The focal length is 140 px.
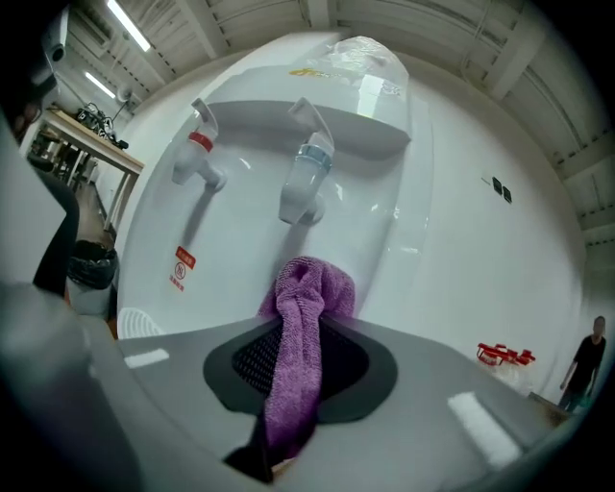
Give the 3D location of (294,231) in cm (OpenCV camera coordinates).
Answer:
(-0.8, -0.8, 11.5)

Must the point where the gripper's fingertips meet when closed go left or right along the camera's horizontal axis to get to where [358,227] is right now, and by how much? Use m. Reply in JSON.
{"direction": "right", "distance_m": 0.050}

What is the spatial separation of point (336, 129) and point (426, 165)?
8.5 cm

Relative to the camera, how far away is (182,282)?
0.12m

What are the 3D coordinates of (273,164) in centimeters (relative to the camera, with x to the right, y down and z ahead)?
(-3.0, -7.3, 12.7)

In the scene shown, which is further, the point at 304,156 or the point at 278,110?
the point at 278,110

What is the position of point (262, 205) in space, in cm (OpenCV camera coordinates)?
(-3.7, -3.2, 12.2)

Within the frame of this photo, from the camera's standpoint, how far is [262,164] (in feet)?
0.42

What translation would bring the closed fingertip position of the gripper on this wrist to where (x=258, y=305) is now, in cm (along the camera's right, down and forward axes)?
(-3.0, -0.2, 0.2)

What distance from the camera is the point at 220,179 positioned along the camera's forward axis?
0.13 metres

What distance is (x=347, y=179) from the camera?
4.62 inches

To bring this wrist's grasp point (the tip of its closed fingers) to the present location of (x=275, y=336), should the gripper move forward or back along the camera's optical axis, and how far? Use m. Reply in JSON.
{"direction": "back", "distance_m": 0.027}

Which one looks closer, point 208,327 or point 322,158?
point 322,158

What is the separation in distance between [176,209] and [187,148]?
0.247ft

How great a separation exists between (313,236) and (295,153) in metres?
0.08

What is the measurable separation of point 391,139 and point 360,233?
0.293 ft

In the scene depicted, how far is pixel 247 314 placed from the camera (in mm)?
108

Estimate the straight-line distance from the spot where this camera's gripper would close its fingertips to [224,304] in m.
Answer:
0.06

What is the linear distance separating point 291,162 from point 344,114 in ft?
0.21

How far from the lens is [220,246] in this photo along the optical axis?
0.394ft

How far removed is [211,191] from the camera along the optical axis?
0.13 m

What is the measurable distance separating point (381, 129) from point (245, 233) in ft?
0.49

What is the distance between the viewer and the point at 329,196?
0.383ft

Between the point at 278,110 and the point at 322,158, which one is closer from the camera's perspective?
the point at 322,158

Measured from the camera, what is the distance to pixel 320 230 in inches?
4.47
